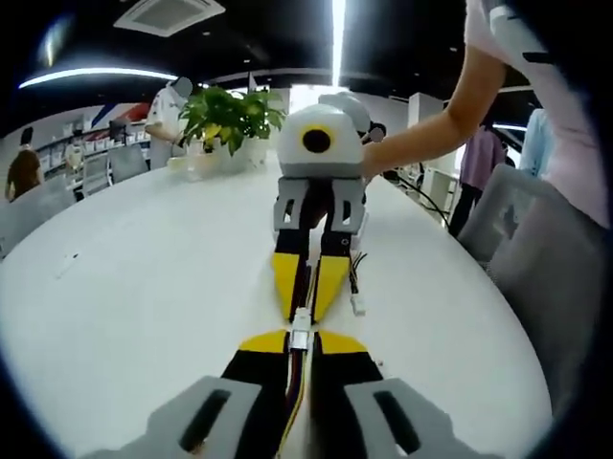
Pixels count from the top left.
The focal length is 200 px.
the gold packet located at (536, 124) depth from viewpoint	No gold packet visible.
